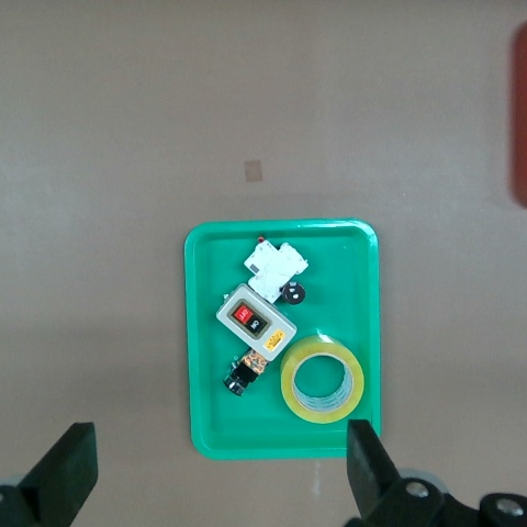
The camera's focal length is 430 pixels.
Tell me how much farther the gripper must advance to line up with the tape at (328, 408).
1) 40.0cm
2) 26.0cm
1)
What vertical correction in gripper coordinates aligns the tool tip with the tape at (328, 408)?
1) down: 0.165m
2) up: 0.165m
1)
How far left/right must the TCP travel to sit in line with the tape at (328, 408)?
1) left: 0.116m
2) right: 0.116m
2)
